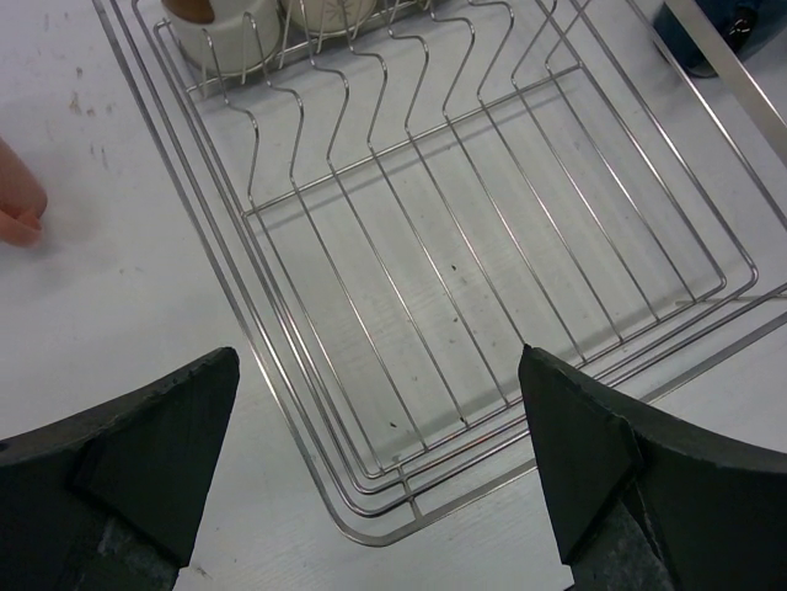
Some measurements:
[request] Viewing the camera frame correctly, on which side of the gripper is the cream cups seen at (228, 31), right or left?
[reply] Left
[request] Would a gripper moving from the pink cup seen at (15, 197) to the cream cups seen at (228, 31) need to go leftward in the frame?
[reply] No
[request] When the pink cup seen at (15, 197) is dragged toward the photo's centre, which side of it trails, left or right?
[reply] Left
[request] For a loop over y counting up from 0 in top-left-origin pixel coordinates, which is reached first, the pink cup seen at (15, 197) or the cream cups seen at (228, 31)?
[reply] The cream cups
